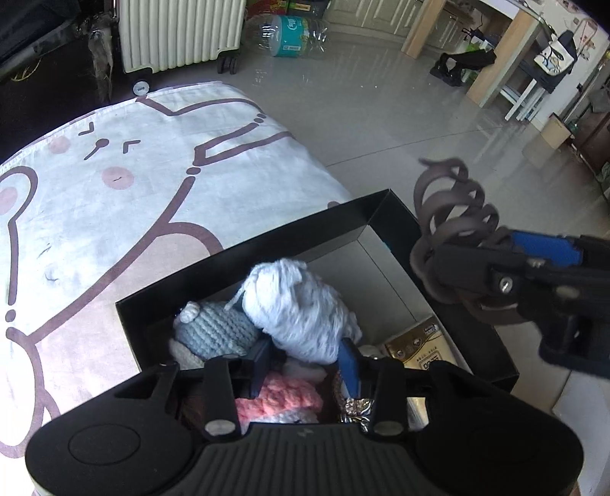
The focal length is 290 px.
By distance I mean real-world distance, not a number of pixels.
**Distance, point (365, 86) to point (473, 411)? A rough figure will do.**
106 centimeters

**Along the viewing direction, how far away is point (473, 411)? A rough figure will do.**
6 centimeters

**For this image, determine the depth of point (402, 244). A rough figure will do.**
22 centimeters

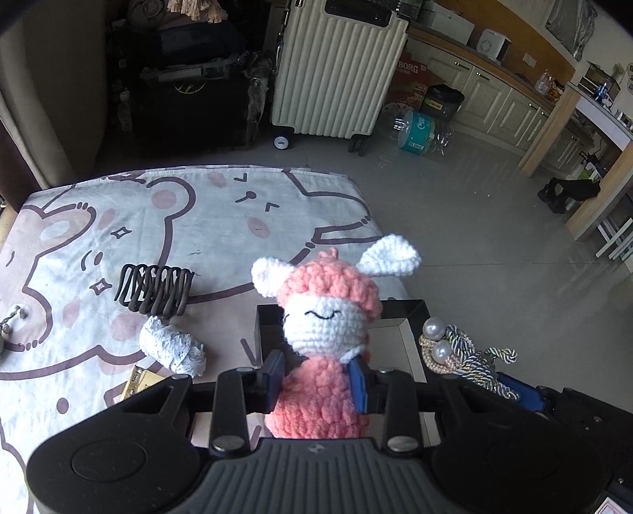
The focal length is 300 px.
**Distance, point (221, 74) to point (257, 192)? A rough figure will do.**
50 centimeters

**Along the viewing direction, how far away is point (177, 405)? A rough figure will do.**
7 centimeters

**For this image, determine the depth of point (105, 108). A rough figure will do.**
62 centimeters

